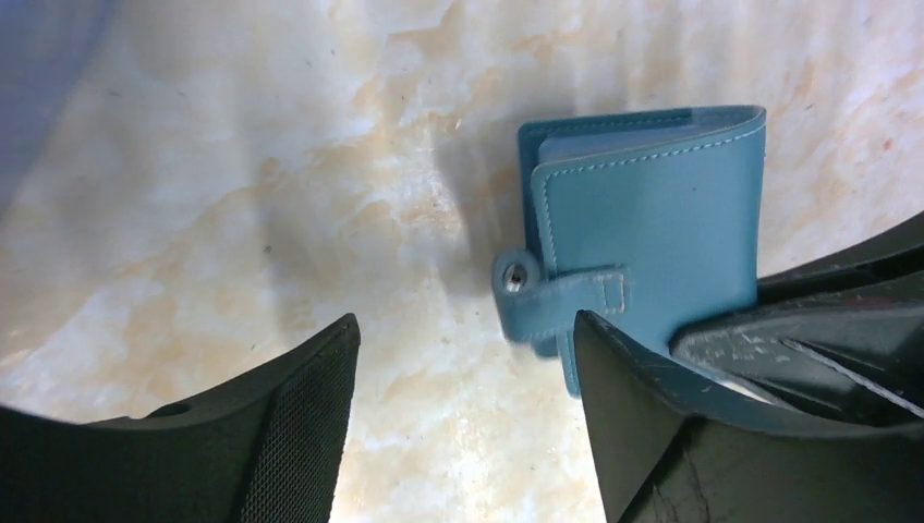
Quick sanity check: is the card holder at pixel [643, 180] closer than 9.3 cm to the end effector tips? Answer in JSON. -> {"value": true}
